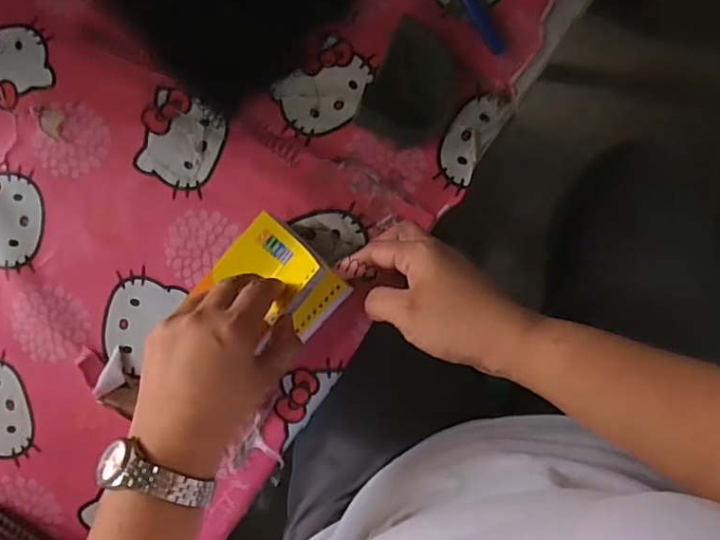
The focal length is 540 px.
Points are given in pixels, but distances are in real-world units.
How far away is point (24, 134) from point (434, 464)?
43.1 centimetres

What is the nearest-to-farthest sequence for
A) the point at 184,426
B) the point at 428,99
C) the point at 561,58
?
the point at 184,426 < the point at 428,99 < the point at 561,58

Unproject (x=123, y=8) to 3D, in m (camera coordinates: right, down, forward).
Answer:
(-0.196, -0.217, 0.458)

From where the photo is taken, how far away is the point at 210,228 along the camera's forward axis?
1.479 ft

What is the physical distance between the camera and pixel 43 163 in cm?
46.5

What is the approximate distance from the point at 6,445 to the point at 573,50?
121.0 centimetres

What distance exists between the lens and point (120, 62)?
1.506 feet

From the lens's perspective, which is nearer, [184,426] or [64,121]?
[184,426]

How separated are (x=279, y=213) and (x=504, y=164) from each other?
1.017 metres

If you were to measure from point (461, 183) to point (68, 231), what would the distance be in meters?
0.329

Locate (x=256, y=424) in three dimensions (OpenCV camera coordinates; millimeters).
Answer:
(-82, 123, 431)

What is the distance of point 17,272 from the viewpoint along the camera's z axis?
46.0 cm

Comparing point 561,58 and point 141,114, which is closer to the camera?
point 141,114

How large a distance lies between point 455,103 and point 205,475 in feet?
1.067

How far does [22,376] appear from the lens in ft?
1.491

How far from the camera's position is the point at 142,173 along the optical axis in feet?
1.501

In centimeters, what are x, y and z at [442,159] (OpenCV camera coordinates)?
(6.7, -8.8, 43.8)

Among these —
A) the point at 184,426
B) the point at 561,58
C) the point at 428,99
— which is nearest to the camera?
the point at 184,426

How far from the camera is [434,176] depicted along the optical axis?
17.21 inches

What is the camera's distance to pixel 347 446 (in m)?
0.435

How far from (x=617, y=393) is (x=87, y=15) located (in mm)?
493

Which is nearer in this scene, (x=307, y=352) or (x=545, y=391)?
(x=545, y=391)

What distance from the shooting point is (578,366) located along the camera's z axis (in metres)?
0.301
